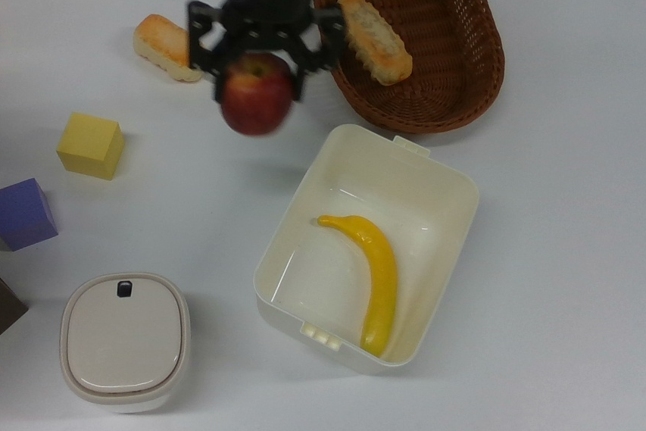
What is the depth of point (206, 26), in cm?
59.0
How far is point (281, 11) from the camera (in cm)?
54.4
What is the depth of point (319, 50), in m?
0.639
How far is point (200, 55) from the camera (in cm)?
60.8
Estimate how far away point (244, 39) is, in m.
0.587
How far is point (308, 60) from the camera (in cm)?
62.3
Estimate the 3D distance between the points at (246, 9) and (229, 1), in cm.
2.3
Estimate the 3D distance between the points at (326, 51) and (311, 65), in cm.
2.0
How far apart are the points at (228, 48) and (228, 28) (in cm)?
2.3
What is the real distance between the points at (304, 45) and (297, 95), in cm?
5.4
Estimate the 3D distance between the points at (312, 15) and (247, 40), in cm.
6.0
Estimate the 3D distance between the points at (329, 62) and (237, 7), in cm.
11.4
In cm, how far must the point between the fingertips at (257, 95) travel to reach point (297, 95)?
4.0
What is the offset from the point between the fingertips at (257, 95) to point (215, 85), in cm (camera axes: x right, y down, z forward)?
-4.1, -0.6, -2.3
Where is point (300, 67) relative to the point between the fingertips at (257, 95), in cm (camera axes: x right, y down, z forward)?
3.9, -2.1, -4.3
